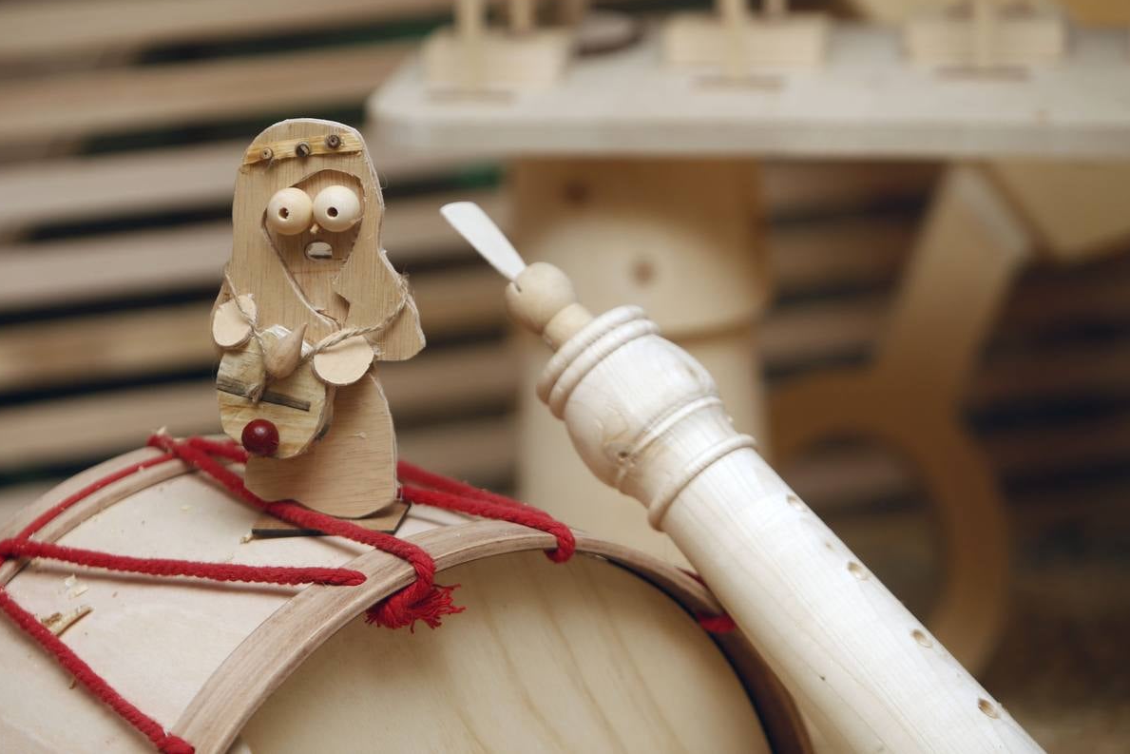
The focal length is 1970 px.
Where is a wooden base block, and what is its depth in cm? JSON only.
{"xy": [756, 42], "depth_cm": 97.6}
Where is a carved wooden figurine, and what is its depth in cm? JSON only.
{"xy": [310, 323], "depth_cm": 67.3}
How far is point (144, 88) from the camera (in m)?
1.25
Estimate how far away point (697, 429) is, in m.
0.68
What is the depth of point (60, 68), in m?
1.25
